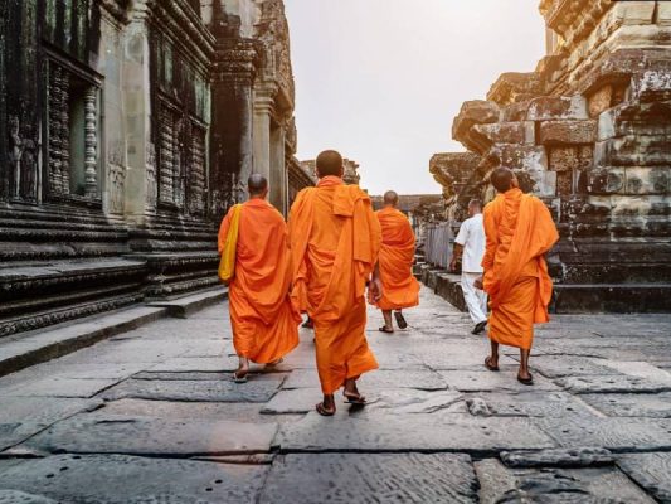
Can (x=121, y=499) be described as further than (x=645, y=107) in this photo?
No

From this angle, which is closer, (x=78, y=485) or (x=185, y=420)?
(x=78, y=485)

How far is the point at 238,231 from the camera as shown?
469cm

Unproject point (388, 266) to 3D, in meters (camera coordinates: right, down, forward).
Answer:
(0.58, 0.16, 7.01)

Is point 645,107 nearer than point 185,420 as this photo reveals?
No

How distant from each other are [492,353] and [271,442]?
7.37 feet

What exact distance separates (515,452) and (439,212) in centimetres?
1589

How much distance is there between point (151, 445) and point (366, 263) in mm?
1504

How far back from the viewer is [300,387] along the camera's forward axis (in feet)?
13.2

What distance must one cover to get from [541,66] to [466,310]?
4823 millimetres

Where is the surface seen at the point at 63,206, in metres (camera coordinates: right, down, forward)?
(-2.77, -0.47, 6.48)

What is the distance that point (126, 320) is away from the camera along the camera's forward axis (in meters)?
6.28

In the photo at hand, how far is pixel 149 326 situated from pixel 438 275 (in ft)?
19.2

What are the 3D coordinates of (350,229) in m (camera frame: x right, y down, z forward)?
(0.09, -0.13, 3.62)

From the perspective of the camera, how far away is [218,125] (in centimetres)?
1210

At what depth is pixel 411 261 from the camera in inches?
280

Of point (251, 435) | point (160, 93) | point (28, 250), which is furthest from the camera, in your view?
point (160, 93)

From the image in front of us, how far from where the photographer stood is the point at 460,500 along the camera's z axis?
2234 millimetres

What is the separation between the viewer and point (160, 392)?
382 cm

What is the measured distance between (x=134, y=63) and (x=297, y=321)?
4.99m

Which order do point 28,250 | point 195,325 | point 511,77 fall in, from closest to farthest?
point 28,250 → point 195,325 → point 511,77

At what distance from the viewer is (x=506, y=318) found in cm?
435

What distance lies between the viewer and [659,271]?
7.36m
